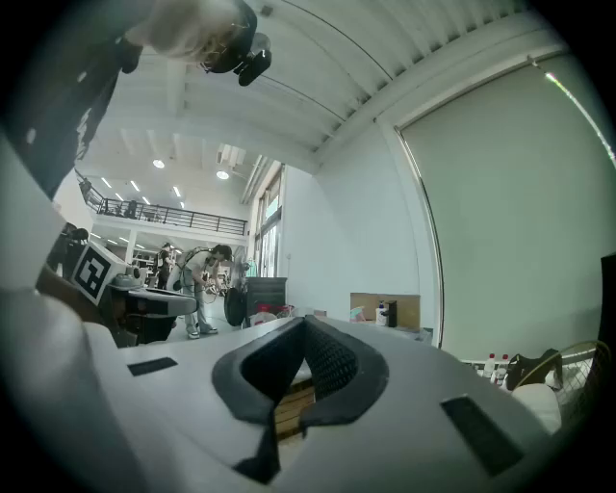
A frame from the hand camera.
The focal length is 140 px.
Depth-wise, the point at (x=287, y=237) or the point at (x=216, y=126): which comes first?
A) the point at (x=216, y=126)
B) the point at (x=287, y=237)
A
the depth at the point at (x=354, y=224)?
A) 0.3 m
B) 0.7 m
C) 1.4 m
C
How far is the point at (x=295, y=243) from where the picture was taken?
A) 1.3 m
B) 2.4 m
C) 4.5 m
B
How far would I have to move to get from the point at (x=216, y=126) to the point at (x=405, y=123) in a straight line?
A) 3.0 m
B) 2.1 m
B
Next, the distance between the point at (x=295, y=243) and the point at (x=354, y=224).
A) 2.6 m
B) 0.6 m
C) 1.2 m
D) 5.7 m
C
